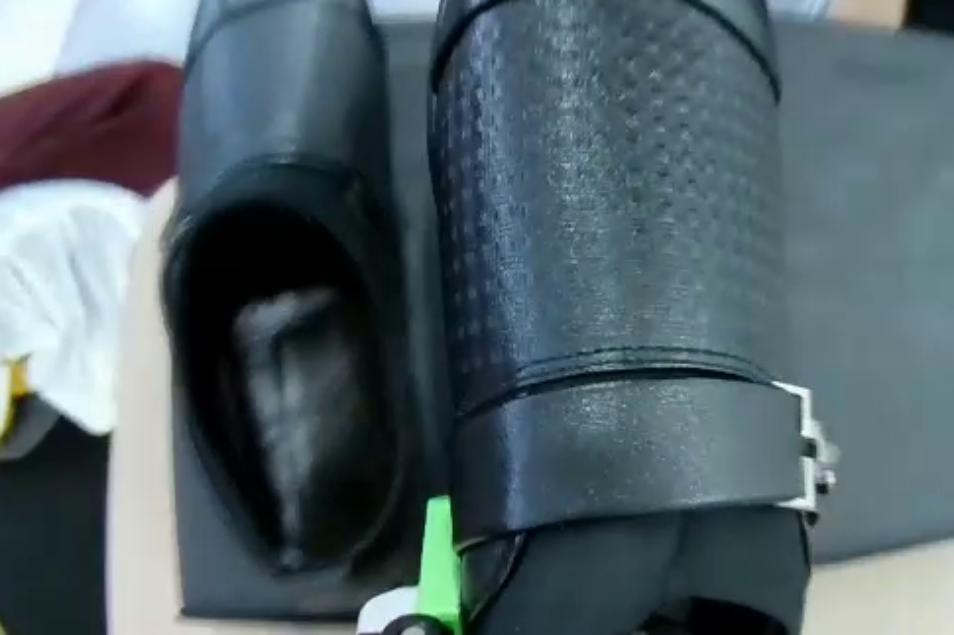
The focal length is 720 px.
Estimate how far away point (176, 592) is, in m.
0.328
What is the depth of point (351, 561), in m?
0.244
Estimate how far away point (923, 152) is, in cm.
28.9
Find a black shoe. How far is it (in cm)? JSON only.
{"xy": [282, 278], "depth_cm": 24.9}
